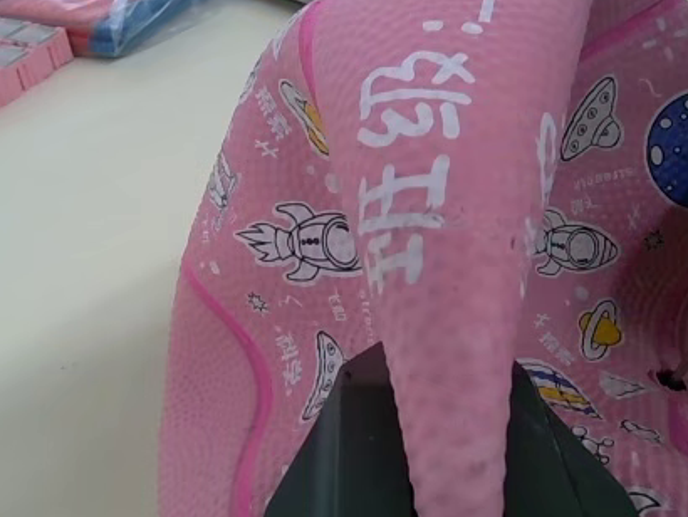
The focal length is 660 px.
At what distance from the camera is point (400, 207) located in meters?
0.066

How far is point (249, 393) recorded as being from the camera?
0.131 metres

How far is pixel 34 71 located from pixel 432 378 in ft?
1.359

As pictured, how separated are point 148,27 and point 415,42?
1.393 feet

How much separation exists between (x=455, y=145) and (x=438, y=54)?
1.6cm

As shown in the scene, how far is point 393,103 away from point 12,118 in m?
0.355

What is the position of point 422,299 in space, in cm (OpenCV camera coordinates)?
(0.7, 0.4, 6.3)

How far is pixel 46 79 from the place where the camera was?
1.346ft

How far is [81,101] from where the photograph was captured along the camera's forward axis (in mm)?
386

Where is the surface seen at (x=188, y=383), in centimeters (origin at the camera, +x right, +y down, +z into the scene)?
(-3.3, 2.7, 14.2)

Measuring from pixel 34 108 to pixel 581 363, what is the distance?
0.344 m

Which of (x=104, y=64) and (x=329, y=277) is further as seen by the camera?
(x=104, y=64)

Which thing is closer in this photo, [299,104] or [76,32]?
[299,104]

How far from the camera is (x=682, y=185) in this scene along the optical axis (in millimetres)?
148

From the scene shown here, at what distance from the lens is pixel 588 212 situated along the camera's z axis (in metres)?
0.155

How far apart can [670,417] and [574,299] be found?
0.103 feet

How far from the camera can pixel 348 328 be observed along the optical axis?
4.88 inches

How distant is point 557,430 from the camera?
69mm

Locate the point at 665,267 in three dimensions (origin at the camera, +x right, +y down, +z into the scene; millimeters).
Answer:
(70, 2, 143)

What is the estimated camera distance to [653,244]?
5.93 inches

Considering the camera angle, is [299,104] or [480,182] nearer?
[480,182]

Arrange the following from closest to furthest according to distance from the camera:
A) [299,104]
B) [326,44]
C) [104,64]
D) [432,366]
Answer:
[432,366]
[326,44]
[299,104]
[104,64]

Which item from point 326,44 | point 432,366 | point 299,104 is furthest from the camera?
point 299,104
